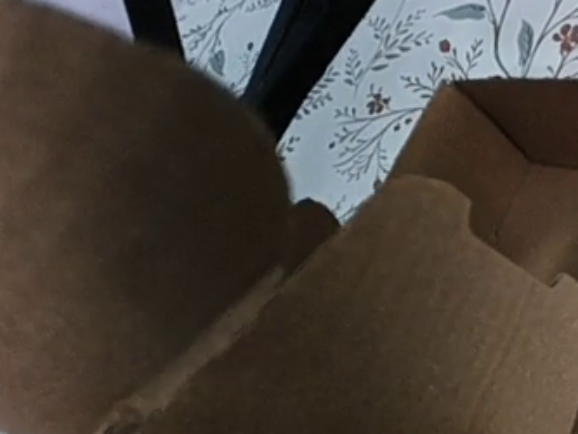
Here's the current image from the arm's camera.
Pixel [485, 190] is at a depth of 214 mm.
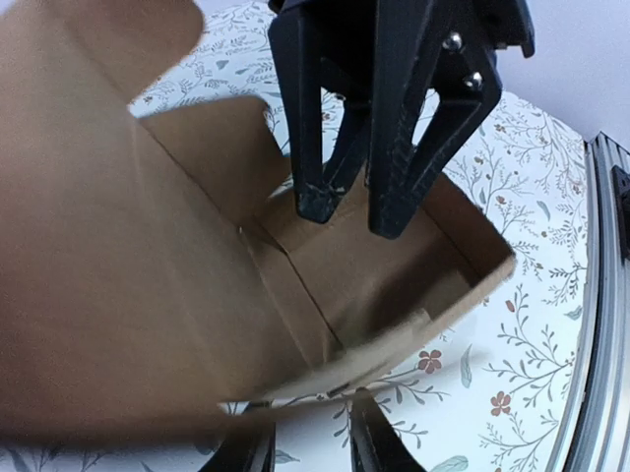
Pixel [339, 425] is at a depth of 176 mm.
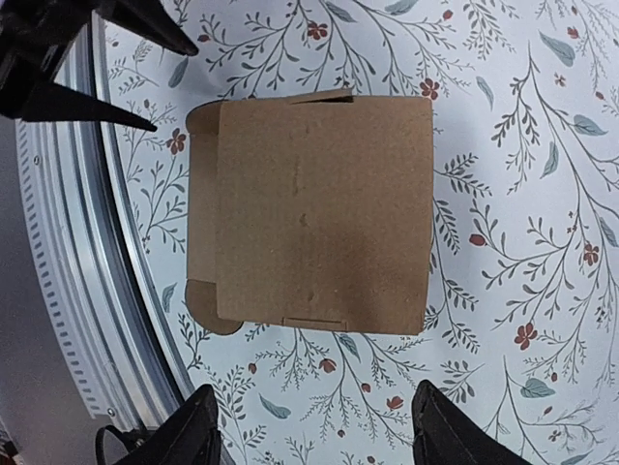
Pixel [242, 221] is at a depth of 155 mm.
